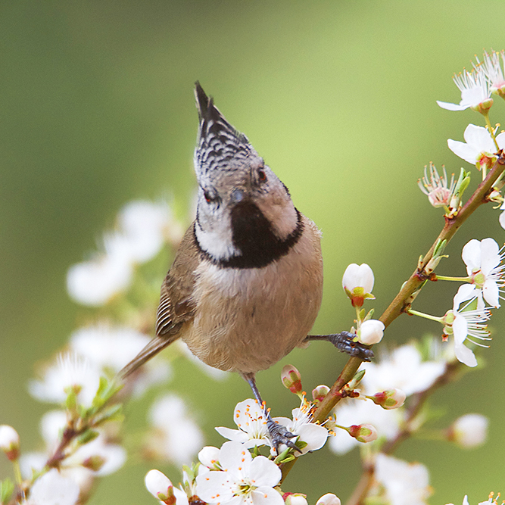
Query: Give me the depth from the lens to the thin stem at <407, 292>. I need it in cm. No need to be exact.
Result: Seen from the camera, the thin stem at <407, 292> lies at a depth of 23 centimetres.
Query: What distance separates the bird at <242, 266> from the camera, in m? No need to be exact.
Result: Relative to the camera, the bird at <242, 266> sits at a depth of 0.29 metres.
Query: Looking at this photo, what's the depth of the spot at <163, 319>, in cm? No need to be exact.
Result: The spot at <163, 319> has a depth from the camera of 32 centimetres.
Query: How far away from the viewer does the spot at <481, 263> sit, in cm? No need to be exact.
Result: The depth of the spot at <481, 263> is 23 centimetres.
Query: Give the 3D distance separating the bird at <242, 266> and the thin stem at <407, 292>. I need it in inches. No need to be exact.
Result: The bird at <242, 266> and the thin stem at <407, 292> are 3 inches apart.
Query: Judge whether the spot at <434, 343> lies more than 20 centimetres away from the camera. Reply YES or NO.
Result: YES.
